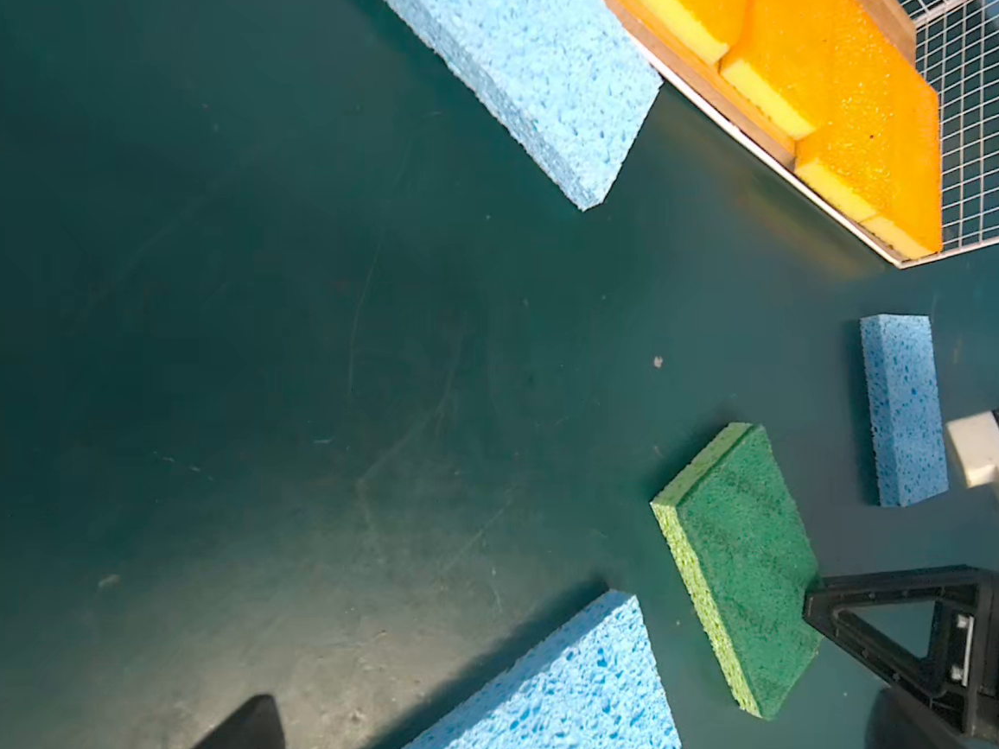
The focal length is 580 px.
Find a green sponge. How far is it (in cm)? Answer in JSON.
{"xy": [727, 511], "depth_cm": 26.6}
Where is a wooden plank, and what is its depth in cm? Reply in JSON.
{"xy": [640, 22], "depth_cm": 26.6}
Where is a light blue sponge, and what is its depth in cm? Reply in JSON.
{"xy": [906, 414], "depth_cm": 38.5}
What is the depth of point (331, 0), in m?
0.192
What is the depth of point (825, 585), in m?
0.296
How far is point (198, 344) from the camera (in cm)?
16.3
